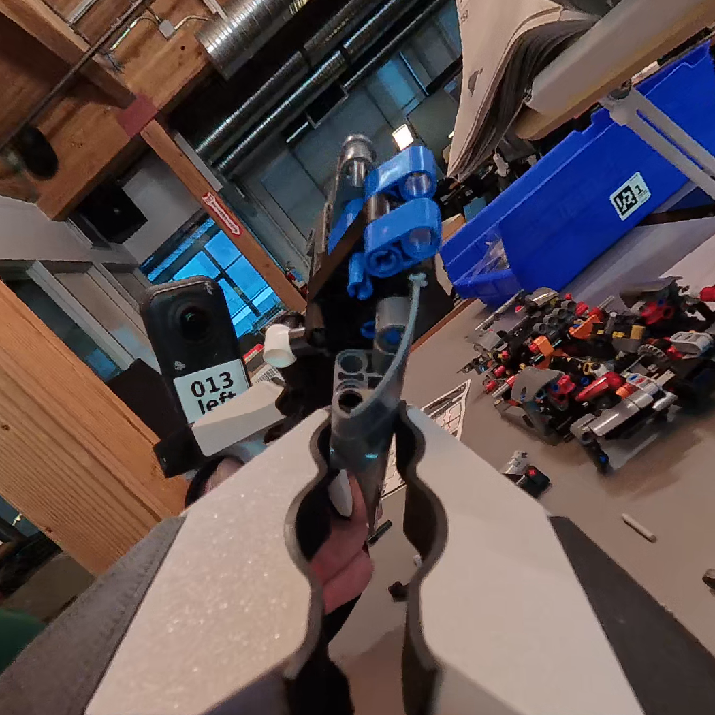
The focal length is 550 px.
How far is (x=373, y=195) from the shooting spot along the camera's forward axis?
103 millimetres

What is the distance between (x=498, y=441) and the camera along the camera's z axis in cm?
41.6

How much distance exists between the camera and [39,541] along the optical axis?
2.626 metres

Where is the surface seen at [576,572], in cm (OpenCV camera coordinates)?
(3.3, 3.3, 7.8)

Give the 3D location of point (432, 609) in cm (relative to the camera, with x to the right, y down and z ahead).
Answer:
(1.1, 3.6, 7.1)

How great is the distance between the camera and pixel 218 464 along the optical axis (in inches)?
9.49

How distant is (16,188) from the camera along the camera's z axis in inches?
198.63

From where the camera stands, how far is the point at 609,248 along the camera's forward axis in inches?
24.73

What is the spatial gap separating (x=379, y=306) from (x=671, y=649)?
7.2cm

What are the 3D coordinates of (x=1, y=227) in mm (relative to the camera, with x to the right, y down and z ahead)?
(-2672, -902, 4461)

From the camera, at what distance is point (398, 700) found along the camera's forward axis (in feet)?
0.805

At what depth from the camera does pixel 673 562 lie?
0.212 m

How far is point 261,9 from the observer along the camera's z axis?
468.8 centimetres
